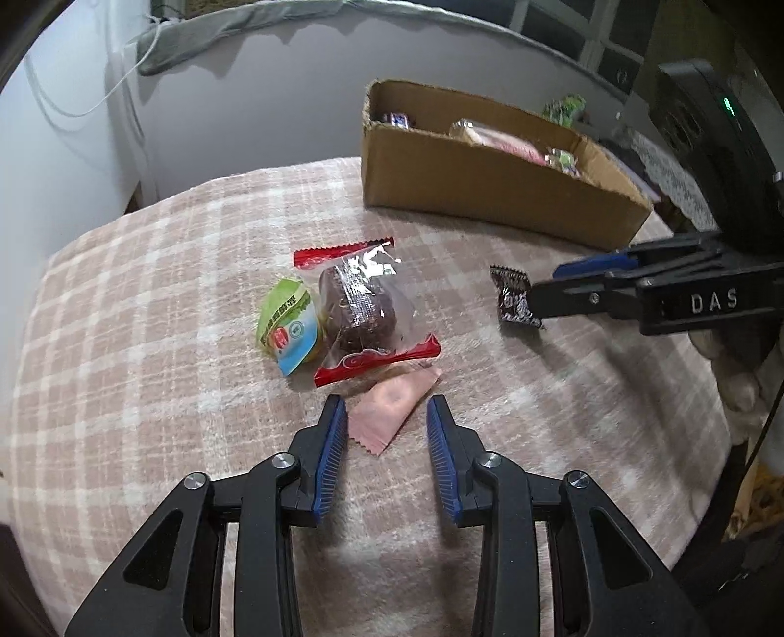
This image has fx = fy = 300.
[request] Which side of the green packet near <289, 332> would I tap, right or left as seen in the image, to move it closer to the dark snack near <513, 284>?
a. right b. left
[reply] b. left
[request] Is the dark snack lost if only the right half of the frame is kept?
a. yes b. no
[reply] b. no
